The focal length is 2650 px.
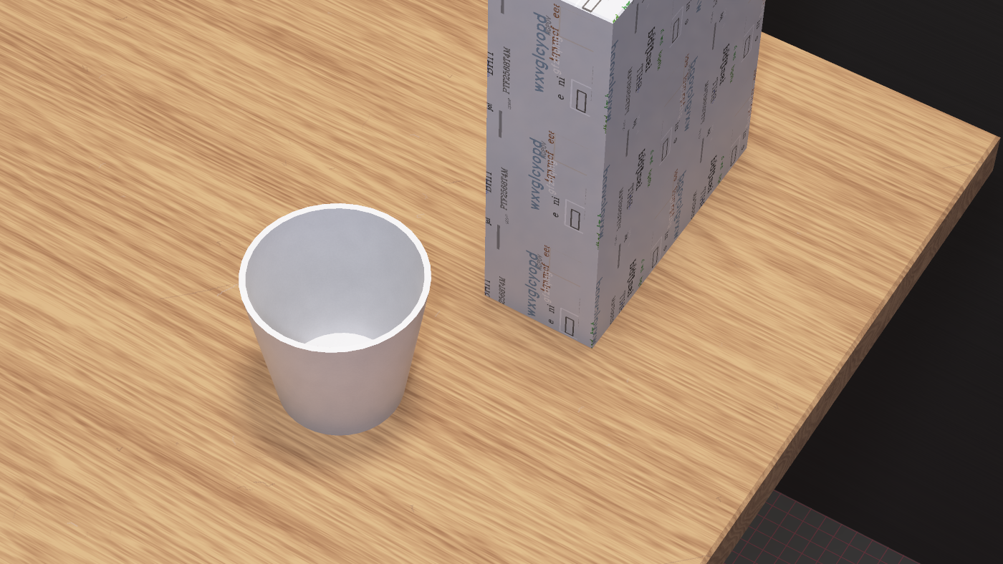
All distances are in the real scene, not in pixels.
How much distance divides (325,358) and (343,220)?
8.2 centimetres

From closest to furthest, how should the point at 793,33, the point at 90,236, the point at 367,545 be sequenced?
the point at 367,545, the point at 90,236, the point at 793,33

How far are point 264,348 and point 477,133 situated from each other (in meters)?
0.217

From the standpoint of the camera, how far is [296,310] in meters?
1.265

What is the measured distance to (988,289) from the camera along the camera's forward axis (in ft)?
6.468

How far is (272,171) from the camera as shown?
135.6cm

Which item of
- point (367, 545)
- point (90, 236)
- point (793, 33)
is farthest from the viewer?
point (793, 33)

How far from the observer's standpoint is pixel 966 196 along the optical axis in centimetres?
136.8

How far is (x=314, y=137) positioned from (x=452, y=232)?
3.79 inches

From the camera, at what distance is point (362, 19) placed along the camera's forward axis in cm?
142.5

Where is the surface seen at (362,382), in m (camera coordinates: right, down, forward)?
(-0.063, 0.046, 1.210)

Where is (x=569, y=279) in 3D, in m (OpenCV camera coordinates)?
(0.032, -0.001, 1.257)

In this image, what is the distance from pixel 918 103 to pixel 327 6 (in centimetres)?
31.9

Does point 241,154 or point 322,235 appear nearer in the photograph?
point 322,235

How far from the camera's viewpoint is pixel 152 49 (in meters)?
1.410

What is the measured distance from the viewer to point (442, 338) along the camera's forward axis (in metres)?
1.290

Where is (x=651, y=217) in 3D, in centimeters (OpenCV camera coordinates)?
(7.2, -3.1, 127.8)

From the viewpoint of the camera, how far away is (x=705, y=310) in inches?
51.28

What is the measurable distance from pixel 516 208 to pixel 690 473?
149 mm

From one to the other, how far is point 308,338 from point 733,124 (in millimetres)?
240

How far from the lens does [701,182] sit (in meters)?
1.325

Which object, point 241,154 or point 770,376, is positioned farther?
point 241,154
